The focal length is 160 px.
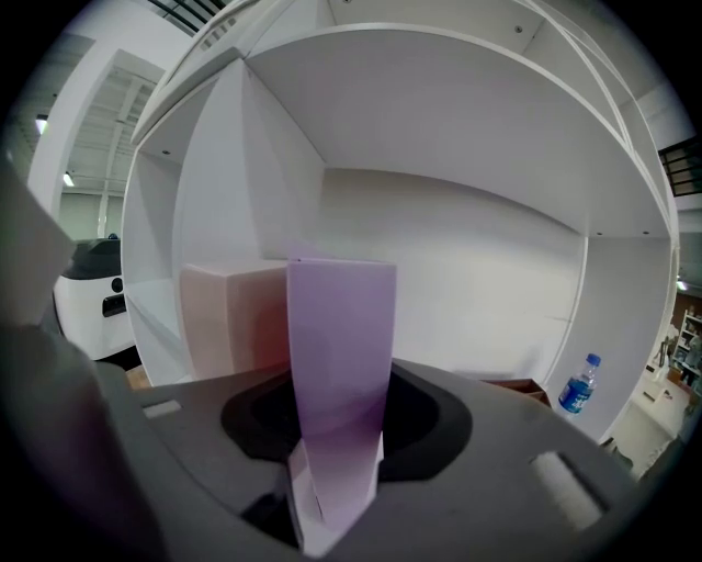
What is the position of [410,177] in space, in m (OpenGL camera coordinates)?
(0.126, 0.207, -0.303)

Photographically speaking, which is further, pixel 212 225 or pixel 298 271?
pixel 212 225

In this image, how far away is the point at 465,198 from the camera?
28.1cm

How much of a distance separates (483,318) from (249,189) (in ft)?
1.514

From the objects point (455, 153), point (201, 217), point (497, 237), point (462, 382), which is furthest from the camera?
point (497, 237)

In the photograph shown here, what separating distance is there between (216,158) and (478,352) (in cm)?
53.7

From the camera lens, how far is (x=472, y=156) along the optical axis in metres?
0.165

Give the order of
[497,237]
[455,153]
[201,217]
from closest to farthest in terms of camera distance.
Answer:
[201,217] < [455,153] < [497,237]

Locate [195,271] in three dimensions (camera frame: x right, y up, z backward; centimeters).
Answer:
(-8.2, 0.3, -6.9)

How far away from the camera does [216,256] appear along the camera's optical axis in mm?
113

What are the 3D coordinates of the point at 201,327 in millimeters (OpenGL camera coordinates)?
(-82, -28, -71)

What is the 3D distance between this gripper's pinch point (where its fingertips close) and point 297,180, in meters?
0.218

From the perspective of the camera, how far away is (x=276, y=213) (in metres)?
0.179

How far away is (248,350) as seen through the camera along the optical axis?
3.28 inches

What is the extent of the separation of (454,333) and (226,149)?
1.522 feet

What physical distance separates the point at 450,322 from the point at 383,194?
310 mm

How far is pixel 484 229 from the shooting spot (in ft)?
0.925

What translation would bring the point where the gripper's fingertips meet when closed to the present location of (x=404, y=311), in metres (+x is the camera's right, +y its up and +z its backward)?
(0.125, -0.021, -0.241)

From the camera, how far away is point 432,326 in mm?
336

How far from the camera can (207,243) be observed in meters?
0.103

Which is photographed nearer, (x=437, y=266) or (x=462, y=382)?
(x=462, y=382)

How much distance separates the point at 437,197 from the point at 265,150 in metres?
0.311

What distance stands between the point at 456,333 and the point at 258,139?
18.23 inches

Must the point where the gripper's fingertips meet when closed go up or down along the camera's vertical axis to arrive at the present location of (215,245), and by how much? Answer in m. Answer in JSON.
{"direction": "up", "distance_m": 0.078}

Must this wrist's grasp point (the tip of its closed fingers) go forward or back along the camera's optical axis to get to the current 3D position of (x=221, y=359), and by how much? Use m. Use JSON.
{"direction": "back", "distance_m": 0.034}

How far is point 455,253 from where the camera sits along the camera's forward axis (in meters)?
0.305
